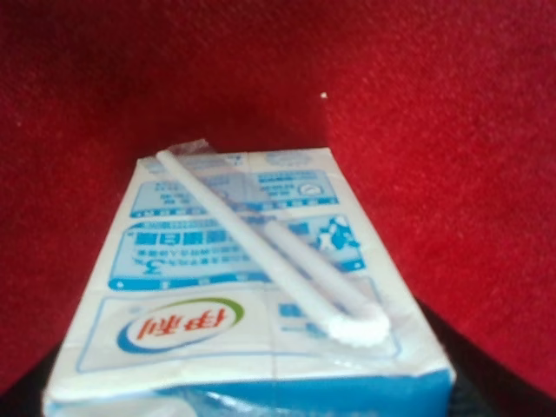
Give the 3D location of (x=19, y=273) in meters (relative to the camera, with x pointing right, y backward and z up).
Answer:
(-0.091, -0.187, -0.019)

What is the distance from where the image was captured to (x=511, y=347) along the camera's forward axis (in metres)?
0.23

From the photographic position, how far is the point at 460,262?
0.676 feet

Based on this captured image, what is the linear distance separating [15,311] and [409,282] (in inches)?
5.75

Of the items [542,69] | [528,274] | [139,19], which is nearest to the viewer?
[139,19]

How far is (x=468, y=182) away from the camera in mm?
192

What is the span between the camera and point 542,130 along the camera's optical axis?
18.7 centimetres

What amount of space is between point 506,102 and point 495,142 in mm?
14

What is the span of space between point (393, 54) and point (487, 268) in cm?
9.3

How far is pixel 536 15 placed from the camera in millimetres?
169

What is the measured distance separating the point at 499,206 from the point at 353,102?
70mm

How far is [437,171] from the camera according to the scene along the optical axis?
18.9 centimetres

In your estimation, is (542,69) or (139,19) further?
(542,69)

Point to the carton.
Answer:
(253, 287)

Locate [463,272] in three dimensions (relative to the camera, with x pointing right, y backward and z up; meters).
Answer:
(0.070, -0.208, -0.021)

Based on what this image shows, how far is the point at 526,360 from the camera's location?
0.760ft

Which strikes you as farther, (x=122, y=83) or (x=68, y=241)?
(x=68, y=241)

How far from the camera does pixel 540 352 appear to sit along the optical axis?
0.23 meters
